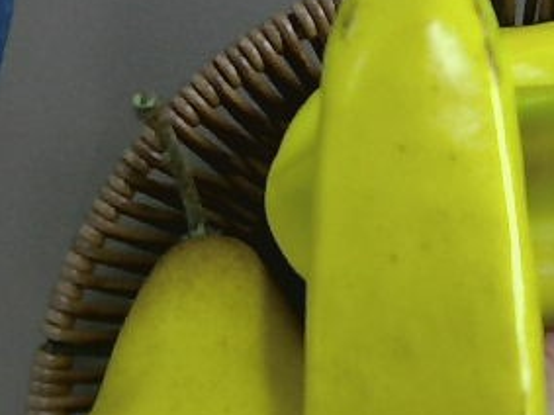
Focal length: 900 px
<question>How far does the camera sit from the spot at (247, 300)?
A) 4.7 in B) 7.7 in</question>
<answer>B</answer>
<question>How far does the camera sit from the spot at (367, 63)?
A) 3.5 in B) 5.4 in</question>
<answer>B</answer>
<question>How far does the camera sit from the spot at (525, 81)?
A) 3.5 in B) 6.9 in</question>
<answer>B</answer>
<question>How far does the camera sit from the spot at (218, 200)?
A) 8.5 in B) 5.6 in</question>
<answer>A</answer>
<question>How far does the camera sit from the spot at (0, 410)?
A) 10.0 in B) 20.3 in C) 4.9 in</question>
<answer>A</answer>
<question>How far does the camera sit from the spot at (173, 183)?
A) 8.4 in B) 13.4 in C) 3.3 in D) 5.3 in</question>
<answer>A</answer>
